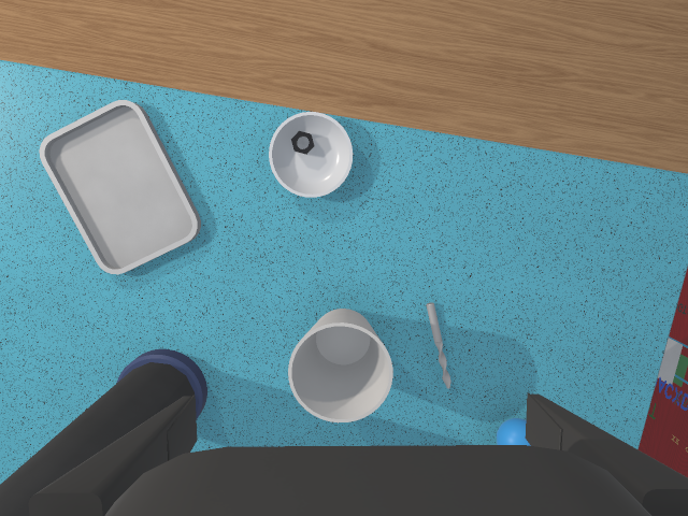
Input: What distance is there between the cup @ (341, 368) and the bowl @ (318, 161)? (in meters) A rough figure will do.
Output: It's about 0.21 m.
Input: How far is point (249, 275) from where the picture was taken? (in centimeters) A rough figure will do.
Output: 51 cm or so.
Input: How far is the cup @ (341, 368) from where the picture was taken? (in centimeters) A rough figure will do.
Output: About 51 cm from the camera.
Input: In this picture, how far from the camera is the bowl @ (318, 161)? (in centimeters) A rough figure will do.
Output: 49 cm or so.
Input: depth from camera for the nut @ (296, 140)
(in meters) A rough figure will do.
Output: I'd say 0.48 m.
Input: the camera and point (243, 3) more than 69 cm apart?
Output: Yes
